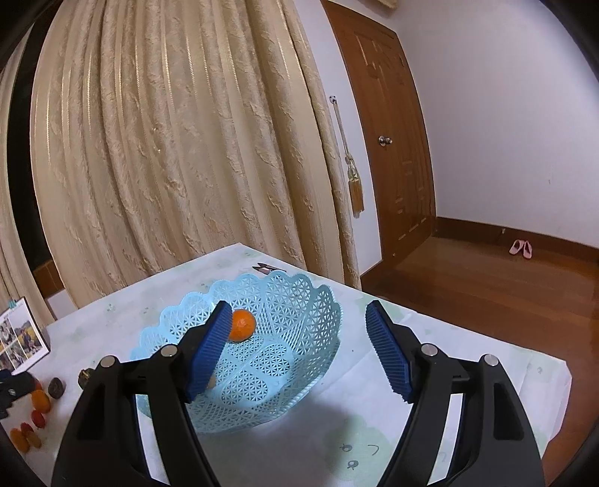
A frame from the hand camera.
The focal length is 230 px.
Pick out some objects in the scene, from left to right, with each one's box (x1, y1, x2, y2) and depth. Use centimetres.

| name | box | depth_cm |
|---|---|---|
| light blue plastic basket | [131, 271, 342, 433] | 22.9 |
| orange fruit | [229, 309, 256, 342] | 23.8 |
| brown wooden door | [323, 1, 435, 261] | 134.4 |
| gold curtain tassel | [329, 96, 365, 218] | 123.0 |

